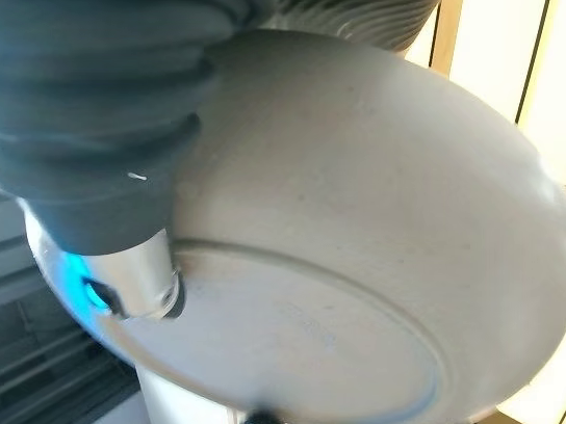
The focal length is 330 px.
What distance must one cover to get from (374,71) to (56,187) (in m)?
0.09

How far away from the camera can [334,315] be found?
5.60 inches

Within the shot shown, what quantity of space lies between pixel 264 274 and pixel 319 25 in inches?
3.49

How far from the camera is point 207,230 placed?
0.12 m

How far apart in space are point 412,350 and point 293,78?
0.12 meters

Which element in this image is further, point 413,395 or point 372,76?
point 413,395

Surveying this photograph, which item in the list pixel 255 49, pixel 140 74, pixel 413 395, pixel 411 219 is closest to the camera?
pixel 140 74

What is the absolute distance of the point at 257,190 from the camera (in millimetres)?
116

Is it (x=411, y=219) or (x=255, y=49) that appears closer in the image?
(x=255, y=49)

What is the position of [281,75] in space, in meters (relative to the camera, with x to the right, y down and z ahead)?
(-0.001, -0.038, 0.096)

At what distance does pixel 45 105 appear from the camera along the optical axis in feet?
0.18

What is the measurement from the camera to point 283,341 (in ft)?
0.55

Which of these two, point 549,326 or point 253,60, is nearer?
point 253,60

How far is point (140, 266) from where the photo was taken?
0.300ft

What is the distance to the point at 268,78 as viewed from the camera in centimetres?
9.9

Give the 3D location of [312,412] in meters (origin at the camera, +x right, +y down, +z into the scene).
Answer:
(0.020, 0.134, 0.215)

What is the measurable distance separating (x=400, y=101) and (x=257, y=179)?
0.05m

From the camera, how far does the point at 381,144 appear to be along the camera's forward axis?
115mm

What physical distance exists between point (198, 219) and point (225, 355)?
105 millimetres

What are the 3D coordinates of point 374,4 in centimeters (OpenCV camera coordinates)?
(2.6, -6.1, 10.5)

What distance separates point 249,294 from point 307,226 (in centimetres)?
4.7

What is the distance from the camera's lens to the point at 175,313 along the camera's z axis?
14.7 centimetres

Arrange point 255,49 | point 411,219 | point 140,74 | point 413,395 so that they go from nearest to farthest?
point 140,74, point 255,49, point 411,219, point 413,395
